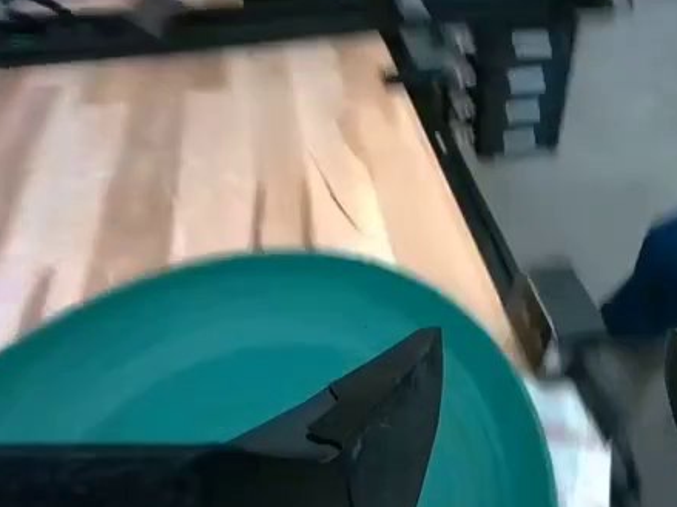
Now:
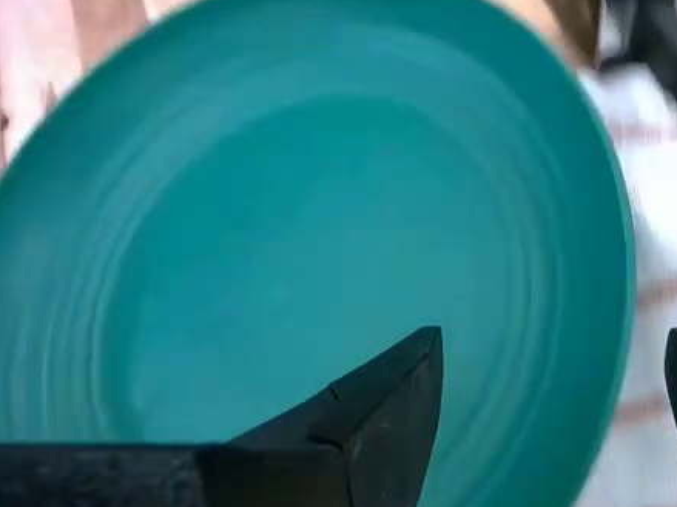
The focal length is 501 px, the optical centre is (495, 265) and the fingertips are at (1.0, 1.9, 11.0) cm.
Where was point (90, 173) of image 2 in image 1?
[93, 358]
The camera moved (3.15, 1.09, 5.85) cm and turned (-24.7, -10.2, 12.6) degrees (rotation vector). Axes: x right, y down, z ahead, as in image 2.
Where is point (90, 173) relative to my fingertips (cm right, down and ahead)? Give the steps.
In image 1: (93, 358)
Lens distortion: small
With the camera's turn undone = (93, 358) rotated by (24.7, 10.2, -12.6) degrees = (231, 209)
Parallax in x = 231 - 90 = 141 px
Pixels from centre = 231 - 495 = -264 px
Depth = (focal length * move right - pixels from centre * move ahead) / parallax = (501 * 3.15 - (-264) * 5.85) / 141 = (1578.15 - (-1544.4)) / 141 = 3122.55 / 141 = 22.1 cm
Right of the camera ≈ -18.2 cm
Down from the camera ≈ -4.1 cm
Offset = (right, down, depth) - fingertips = (-18.2, -4.1, 22.1) - (1.0, 1.9, 11.0) = (-19.2, -6.0, 11.1) cm
Between the fingers? no
